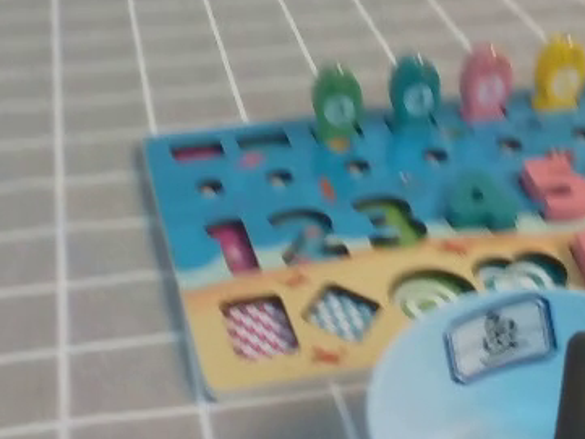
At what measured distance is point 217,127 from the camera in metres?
0.499

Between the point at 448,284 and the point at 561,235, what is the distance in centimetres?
5.7

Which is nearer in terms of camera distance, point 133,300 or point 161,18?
point 133,300

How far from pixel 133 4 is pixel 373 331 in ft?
1.137

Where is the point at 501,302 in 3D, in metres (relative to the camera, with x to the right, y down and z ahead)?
(0.068, 0.027, 0.325)

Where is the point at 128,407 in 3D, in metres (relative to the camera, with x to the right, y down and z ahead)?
(-0.057, 0.066, 0.345)

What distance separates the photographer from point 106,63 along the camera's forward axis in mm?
564

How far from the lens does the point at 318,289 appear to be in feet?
1.278

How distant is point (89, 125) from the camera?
1.657 feet

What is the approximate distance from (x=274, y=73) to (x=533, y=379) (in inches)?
10.69

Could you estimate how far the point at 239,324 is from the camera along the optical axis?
37.4 centimetres

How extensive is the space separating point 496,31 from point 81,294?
0.324 metres

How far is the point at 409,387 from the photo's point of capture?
30.9cm

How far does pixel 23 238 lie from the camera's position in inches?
16.78

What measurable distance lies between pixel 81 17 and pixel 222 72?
0.400ft

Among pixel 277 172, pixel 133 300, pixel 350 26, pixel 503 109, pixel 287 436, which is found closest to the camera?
pixel 287 436

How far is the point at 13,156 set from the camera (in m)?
0.481

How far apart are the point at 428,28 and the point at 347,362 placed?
303mm

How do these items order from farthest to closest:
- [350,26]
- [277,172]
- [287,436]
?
[350,26]
[277,172]
[287,436]

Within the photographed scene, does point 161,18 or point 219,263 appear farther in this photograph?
point 161,18

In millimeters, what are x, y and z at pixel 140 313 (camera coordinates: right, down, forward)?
(-60, 37, 385)

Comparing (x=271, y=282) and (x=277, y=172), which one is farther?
(x=277, y=172)

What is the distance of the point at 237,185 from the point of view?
450 millimetres
